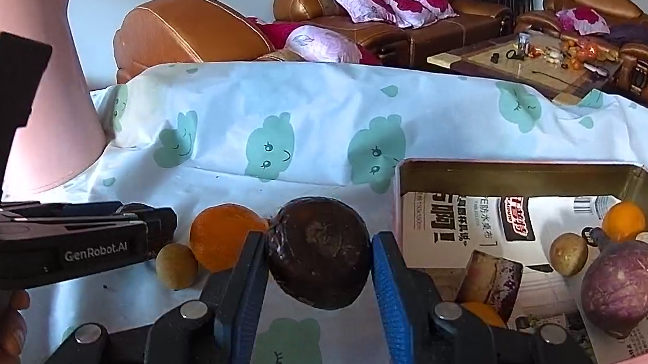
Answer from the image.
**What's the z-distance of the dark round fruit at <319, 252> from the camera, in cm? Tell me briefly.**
Looks like 11.0 cm.

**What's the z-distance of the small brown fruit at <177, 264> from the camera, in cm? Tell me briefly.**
Looks like 19.0 cm.

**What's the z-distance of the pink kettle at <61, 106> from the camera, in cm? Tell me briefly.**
Looks like 29.1 cm.

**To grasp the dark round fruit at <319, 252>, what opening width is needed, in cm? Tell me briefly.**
I'd say 3.3 cm.

